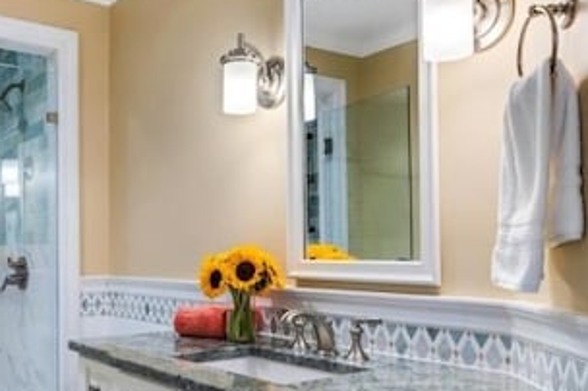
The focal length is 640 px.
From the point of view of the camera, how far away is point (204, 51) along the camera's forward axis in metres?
2.47

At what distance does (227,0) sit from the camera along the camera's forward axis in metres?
2.39

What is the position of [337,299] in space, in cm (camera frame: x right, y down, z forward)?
(12, 30, 188)

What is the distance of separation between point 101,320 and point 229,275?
47.4 inches

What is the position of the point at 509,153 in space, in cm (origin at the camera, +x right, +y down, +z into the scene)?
(41, -7, 134)

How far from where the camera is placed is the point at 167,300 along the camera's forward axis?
8.36 feet

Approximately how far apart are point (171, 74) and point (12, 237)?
1.11 meters

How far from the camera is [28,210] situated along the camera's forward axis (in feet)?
9.53

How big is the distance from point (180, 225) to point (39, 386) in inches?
42.8

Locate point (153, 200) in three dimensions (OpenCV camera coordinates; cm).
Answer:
(-60, 2, 269)

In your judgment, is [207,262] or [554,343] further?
[207,262]

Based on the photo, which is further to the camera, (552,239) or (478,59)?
(478,59)

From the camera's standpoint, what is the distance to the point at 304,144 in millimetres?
2021

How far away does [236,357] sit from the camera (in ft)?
6.16

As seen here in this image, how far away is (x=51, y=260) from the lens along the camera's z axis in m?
2.83

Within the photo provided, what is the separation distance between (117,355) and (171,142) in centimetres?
114

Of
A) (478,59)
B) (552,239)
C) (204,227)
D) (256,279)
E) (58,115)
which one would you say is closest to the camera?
(552,239)

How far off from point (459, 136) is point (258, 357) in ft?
2.73

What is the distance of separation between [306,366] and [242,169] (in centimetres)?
79

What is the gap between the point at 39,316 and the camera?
112 inches

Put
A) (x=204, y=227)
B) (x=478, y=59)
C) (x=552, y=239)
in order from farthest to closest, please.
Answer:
(x=204, y=227) > (x=478, y=59) > (x=552, y=239)

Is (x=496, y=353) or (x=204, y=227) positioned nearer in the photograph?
(x=496, y=353)

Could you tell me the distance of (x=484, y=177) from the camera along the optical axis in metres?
1.58
